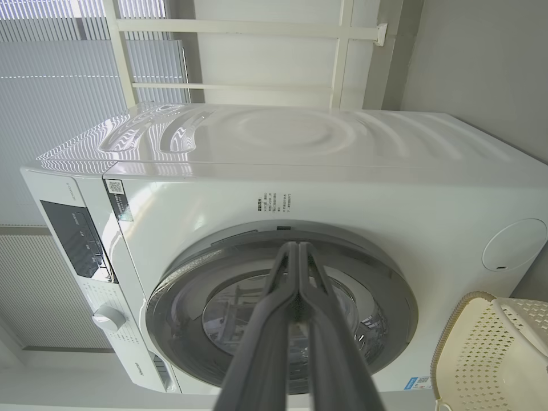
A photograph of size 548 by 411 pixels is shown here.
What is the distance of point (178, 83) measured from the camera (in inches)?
41.48

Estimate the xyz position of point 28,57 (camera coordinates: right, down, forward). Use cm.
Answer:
(-88.7, -53.3, 100.0)

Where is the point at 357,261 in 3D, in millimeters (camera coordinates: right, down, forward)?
(110, 73, 360)

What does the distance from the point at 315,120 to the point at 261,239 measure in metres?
0.312

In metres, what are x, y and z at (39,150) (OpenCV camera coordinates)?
(-0.981, -0.228, 1.180)

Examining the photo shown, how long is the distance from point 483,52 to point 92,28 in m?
1.183

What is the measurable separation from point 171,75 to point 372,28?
73.6cm

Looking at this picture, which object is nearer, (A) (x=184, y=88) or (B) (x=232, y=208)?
(B) (x=232, y=208)

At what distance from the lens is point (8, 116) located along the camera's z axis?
1106 millimetres

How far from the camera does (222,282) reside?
1.401ft

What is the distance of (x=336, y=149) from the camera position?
43.7 centimetres

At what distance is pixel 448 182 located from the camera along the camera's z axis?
35.4cm

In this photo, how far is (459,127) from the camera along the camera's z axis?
1.839 ft

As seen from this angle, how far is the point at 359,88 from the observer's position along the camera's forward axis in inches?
41.73

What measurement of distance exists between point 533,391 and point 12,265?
2074mm

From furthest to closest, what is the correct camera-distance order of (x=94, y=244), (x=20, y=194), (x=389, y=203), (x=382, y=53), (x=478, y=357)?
1. (x=20, y=194)
2. (x=382, y=53)
3. (x=478, y=357)
4. (x=94, y=244)
5. (x=389, y=203)

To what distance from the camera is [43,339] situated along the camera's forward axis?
1.757 meters

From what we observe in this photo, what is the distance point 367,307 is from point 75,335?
6.486 ft

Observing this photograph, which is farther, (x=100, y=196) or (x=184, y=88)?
(x=184, y=88)

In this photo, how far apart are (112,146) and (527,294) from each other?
73.1cm

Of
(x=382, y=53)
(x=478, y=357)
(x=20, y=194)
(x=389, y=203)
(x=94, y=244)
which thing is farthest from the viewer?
(x=20, y=194)

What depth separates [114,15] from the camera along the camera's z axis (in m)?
0.885

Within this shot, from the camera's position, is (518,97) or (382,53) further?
(382,53)
